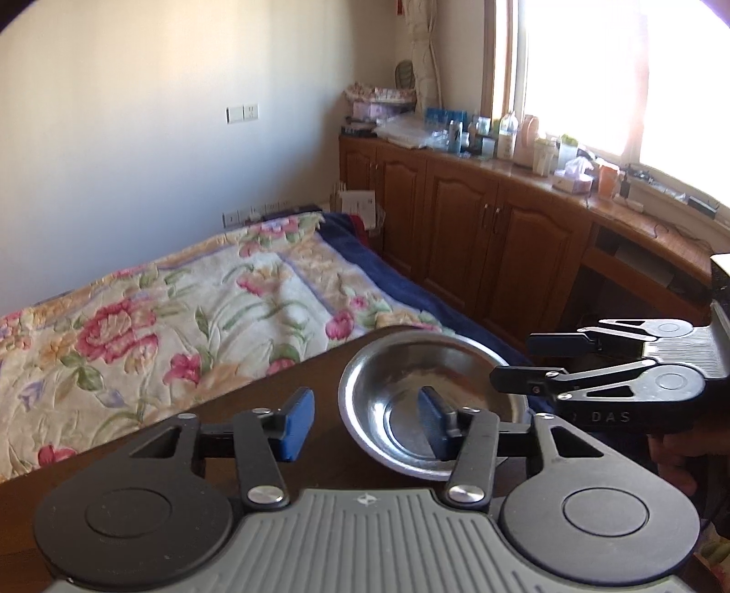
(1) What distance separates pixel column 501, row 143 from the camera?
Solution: around 128.3cm
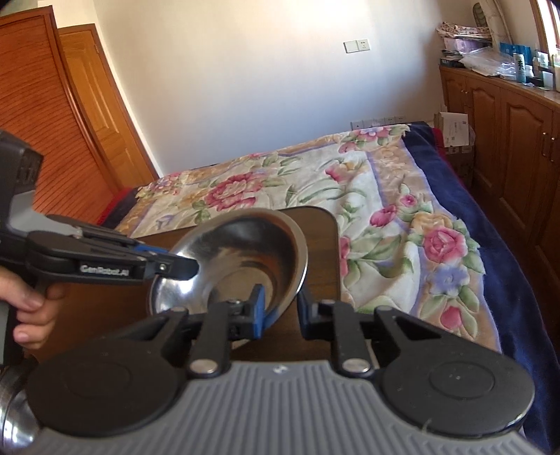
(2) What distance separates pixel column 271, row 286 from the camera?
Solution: around 16.1cm
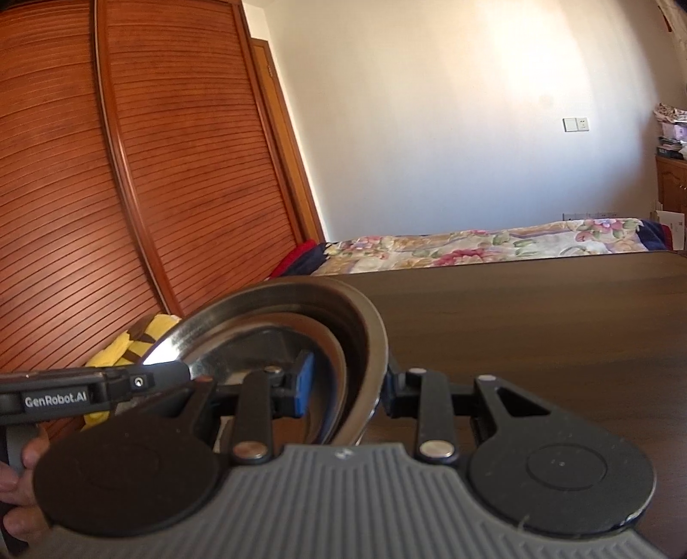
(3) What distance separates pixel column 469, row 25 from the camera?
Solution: around 133.8cm
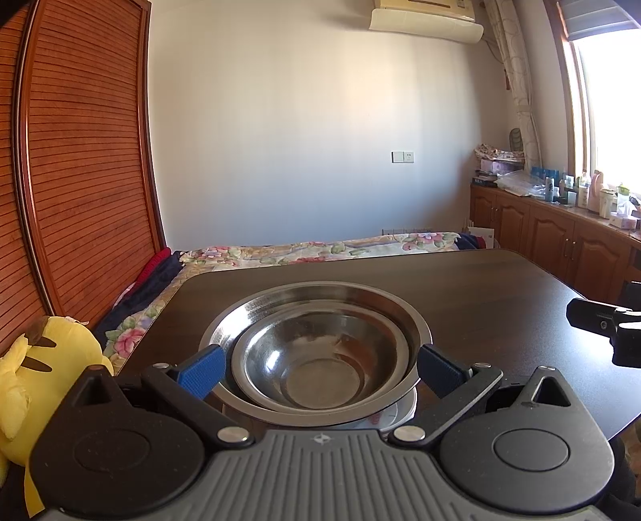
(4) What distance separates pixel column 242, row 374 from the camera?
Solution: around 19.8cm
